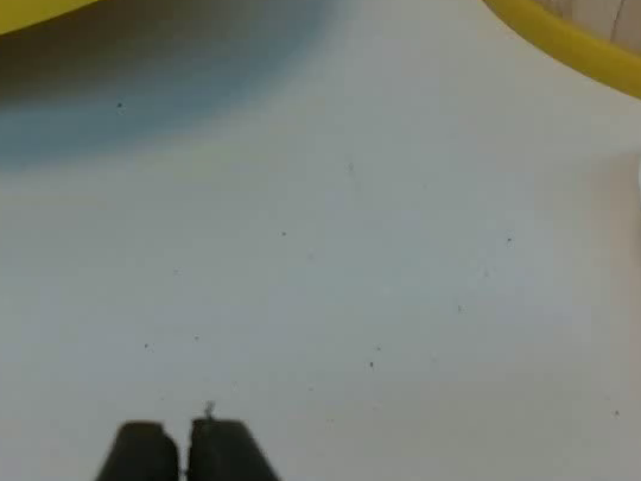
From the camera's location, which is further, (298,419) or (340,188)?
(340,188)

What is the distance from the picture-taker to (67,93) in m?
0.385

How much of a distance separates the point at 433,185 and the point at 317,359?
0.089 m

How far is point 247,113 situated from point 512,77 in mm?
102

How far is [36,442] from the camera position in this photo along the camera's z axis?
273 millimetres

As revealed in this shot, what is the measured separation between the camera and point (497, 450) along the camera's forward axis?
0.288m

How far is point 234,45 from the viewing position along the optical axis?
41.7cm

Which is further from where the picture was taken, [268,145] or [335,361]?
[268,145]

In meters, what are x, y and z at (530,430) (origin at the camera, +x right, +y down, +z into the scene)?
(0.054, 0.050, 0.294)

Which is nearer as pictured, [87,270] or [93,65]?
[87,270]

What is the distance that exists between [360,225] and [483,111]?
0.081 m

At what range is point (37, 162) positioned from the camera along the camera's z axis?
1.167 feet

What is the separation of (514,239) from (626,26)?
0.099m

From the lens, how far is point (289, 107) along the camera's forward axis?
0.392 metres

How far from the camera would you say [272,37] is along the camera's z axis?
425 mm

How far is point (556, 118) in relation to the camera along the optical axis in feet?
1.315

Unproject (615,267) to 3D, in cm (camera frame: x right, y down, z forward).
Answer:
(8.8, 0.8, 34.4)

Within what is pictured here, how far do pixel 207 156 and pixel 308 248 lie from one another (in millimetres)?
55

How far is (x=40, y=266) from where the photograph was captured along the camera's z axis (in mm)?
319

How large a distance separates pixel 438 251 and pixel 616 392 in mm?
67

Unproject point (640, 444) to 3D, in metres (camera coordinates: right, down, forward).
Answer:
(0.082, 0.053, 0.295)
